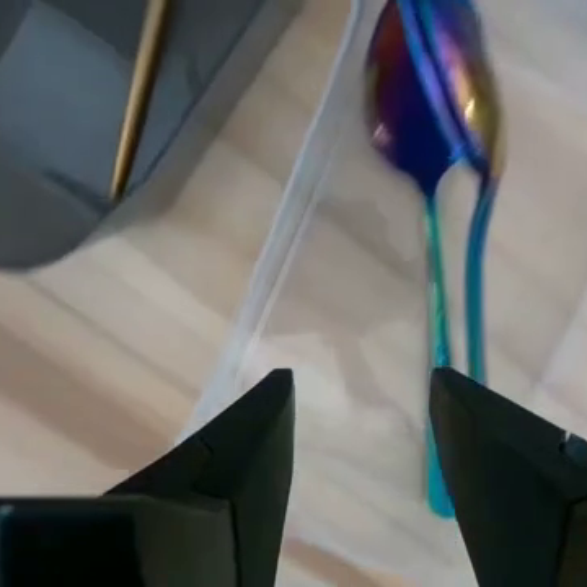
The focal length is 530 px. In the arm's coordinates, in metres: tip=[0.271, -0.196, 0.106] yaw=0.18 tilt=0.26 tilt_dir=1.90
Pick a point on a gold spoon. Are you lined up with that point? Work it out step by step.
Gold spoon: pixel (141, 90)
Spot straight below the gripper: (354, 310)
Offset right in the picture ≈ -0.085 m
Offset up in the picture ≈ 0.089 m
Picture right, in the arm's axes = (cos(yaw), sin(yaw)) = (cos(0.18), sin(0.18)) = (0.984, 0.179)
Picture up, in the arm's axes = (-sin(yaw), cos(yaw)) = (-0.179, 0.984)
Move = offset right × picture right + offset up × picture up = -0.085 × (0.984, 0.179) + 0.089 × (-0.179, 0.984) = (-0.100, 0.072) m
New position = tip + move = (0.271, -0.196) + (-0.100, 0.072) = (0.171, -0.124) m
Distance to move = √((-0.100)² + 0.072²) = 0.123 m
Lined up (within 0.02 m)? 0.123 ≥ 0.02, so no
